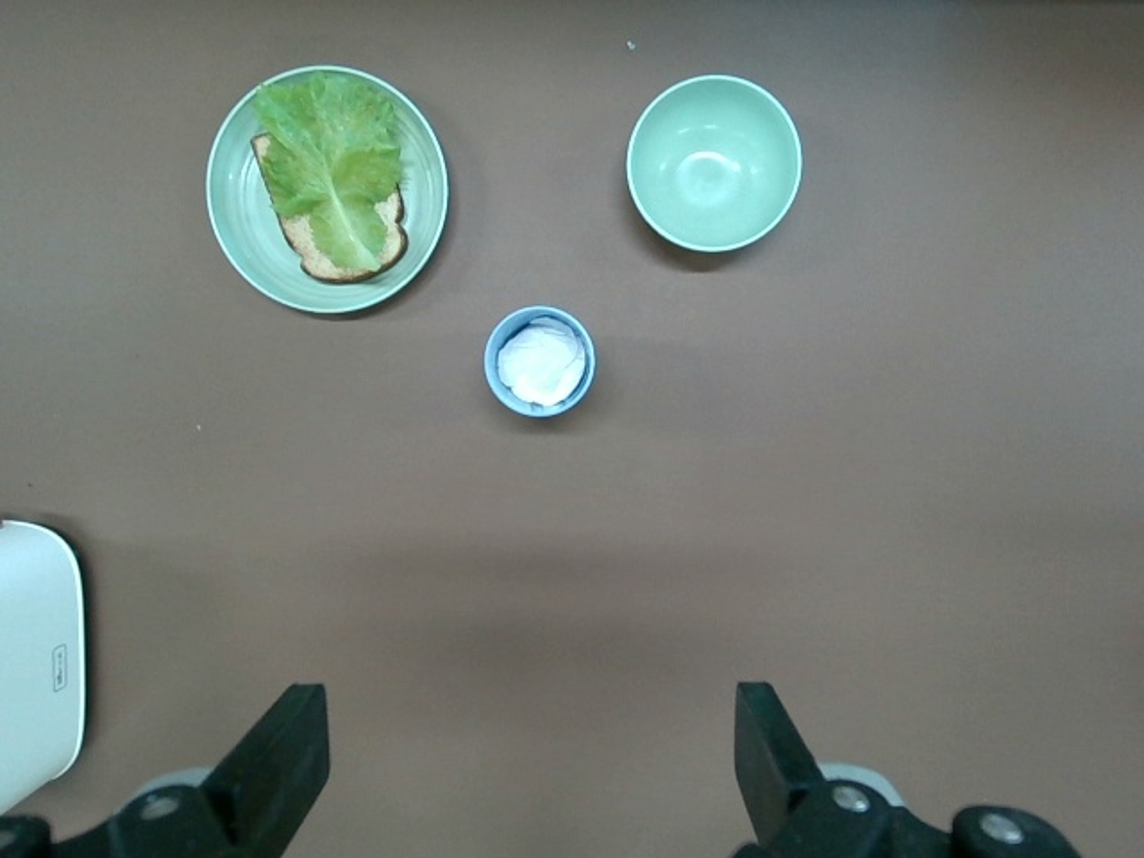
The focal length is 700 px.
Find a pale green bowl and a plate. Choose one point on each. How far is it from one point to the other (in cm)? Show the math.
Pale green bowl: at (712, 147), depth ≈ 57.1 cm
Plate: at (243, 222), depth ≈ 57.6 cm
Gap in the image plane ≈ 39.5 cm
Depth gap = 57.6 − 57.1 = 0.5 cm
Total distance = √(gap in the image plane² + depth gap²) = √(39.5² + 0.5²) = 39.5 cm
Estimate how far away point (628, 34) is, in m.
0.578
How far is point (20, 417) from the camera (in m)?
0.606
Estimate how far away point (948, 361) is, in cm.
59.3
